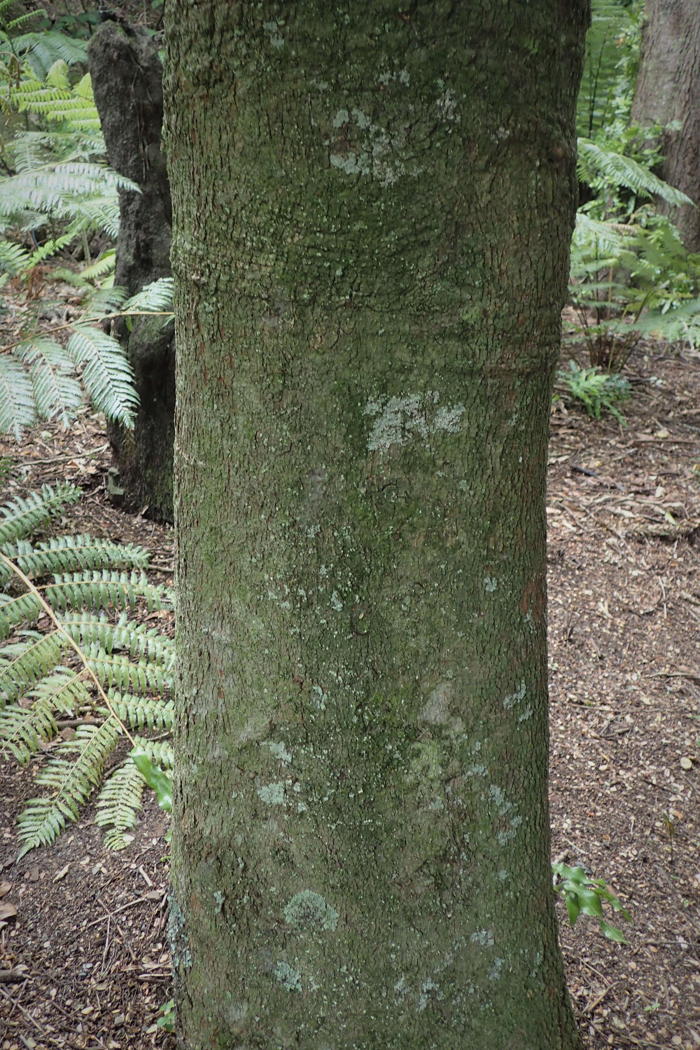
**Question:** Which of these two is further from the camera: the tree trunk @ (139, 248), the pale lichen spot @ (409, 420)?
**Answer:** The tree trunk is further.

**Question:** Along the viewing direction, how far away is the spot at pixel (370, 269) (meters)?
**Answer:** Approximately 0.674 m.

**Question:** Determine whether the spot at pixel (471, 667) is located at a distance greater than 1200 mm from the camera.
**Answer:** No

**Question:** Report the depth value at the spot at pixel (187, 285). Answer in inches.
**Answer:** Looks like 28.6 in.

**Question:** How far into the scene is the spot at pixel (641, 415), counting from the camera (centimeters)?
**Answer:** Depth: 234.7 cm.

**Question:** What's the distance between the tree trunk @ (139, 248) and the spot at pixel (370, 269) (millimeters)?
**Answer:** My estimate is 1190 mm.

